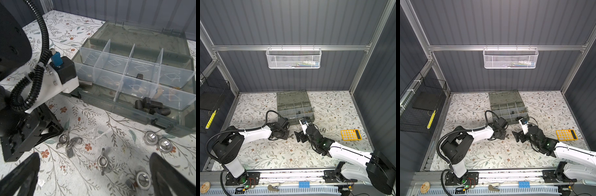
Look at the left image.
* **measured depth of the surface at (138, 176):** 7.4 in
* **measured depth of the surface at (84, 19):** 20.8 in
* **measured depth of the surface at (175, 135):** 8.9 in
